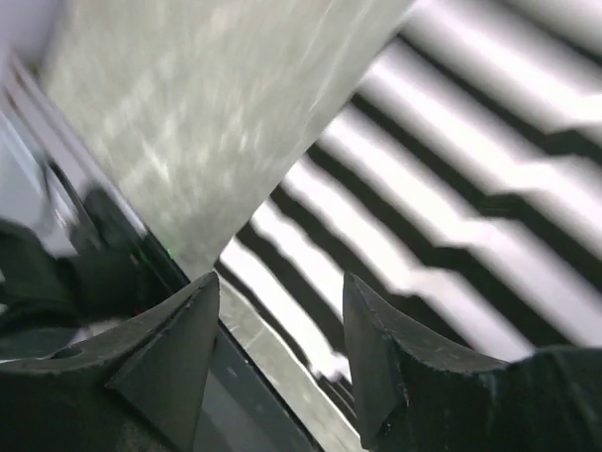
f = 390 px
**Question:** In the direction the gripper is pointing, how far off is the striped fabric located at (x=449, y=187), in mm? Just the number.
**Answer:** 77

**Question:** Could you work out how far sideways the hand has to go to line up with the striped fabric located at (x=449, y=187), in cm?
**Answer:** right: 9.1

